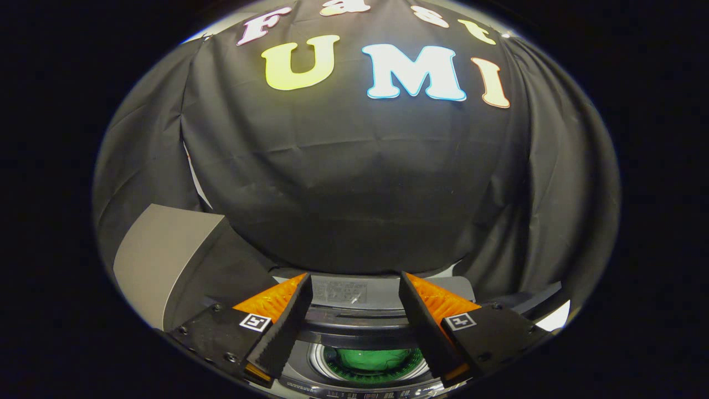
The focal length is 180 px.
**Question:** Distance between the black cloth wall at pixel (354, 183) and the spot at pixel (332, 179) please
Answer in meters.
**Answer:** 0.092 m

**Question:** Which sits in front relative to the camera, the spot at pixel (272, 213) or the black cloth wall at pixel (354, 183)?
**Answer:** the black cloth wall at pixel (354, 183)

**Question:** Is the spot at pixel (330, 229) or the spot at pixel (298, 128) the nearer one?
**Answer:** the spot at pixel (298, 128)

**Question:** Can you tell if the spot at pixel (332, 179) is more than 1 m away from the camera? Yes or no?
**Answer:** no

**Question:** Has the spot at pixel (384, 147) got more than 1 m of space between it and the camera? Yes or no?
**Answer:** no

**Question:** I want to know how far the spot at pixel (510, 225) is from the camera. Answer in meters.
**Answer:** 0.673 m

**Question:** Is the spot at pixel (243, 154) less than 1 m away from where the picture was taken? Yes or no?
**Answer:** yes

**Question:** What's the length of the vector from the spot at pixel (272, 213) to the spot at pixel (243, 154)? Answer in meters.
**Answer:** 0.353 m

